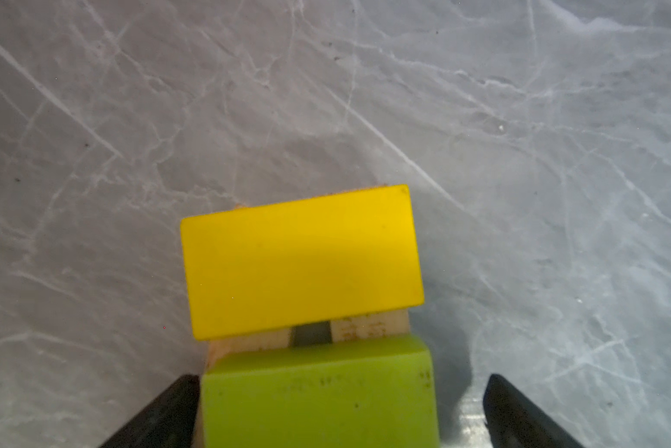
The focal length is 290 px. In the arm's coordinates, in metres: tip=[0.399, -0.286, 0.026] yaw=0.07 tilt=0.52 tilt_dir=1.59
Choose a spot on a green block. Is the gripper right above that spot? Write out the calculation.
Green block: pixel (325, 413)
Spot straight below the gripper: (340, 394)
Error right in the picture ≈ -0.005 m
Error up in the picture ≈ 0.004 m
Picture right, in the arm's axes = (cos(yaw), sin(yaw)) = (cos(0.07), sin(0.07)) = (0.998, 0.070)
Picture up, in the arm's axes = (-sin(yaw), cos(yaw)) = (-0.070, 0.998)
Move = error right * picture right + error up * picture up = -0.005 * (0.998, 0.070) + 0.004 * (-0.070, 0.998) = (-0.005, 0.004) m
New position = tip + move = (0.399, -0.286) + (-0.005, 0.004) = (0.394, -0.282) m
Distance to move = sqrt((-0.005)^2 + 0.004^2) = 0.006 m
Lined up (within 0.02 m)? 0.006 < 0.02, so yes
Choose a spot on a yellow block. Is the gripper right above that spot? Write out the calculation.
Yellow block: pixel (319, 258)
Spot straight below the gripper: (340, 394)
Error right in the picture ≈ -0.006 m
Error up in the picture ≈ 0.042 m
Picture right, in the arm's axes = (cos(yaw), sin(yaw)) = (cos(0.07), sin(0.07)) = (0.998, 0.070)
Picture up, in the arm's axes = (-sin(yaw), cos(yaw)) = (-0.070, 0.998)
Move = error right * picture right + error up * picture up = -0.006 * (0.998, 0.070) + 0.042 * (-0.070, 0.998) = (-0.009, 0.041) m
New position = tip + move = (0.399, -0.286) + (-0.009, 0.041) = (0.390, -0.245) m
Distance to move = sqrt((-0.009)^2 + 0.041^2) = 0.042 m
Lined up (within 0.02 m)? 0.042 >= 0.02, so no
